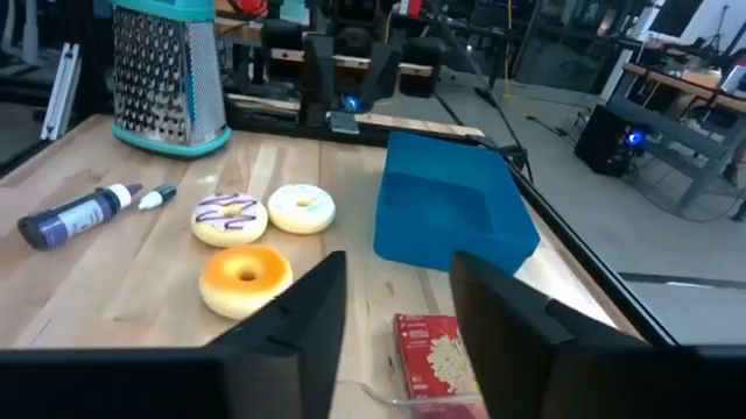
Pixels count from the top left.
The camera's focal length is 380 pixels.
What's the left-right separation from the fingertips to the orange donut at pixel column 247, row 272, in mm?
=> left 128 mm
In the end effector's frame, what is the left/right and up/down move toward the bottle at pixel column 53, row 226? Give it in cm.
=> left 30.9 cm, then down 8.5 cm
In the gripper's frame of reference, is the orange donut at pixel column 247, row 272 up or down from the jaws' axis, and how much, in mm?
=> down 129 mm
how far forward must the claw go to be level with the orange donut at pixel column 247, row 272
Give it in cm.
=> 21.7 cm
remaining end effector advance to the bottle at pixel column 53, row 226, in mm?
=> 226 mm
